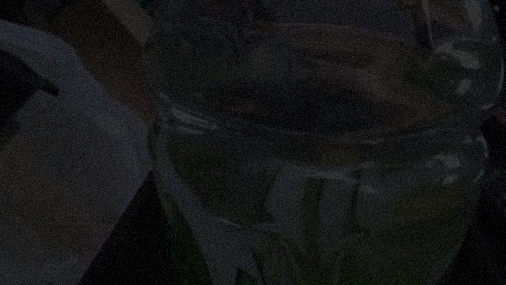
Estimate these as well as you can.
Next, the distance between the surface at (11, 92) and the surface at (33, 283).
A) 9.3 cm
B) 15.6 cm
B)
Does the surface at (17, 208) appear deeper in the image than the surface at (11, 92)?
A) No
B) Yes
B)
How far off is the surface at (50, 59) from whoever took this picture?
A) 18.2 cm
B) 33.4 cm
B)
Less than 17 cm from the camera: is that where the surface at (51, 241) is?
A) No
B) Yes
A)
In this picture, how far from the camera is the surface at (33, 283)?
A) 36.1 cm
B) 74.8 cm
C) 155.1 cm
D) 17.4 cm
A)
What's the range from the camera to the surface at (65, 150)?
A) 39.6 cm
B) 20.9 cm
A)
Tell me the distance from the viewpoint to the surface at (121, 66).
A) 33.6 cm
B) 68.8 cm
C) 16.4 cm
B)
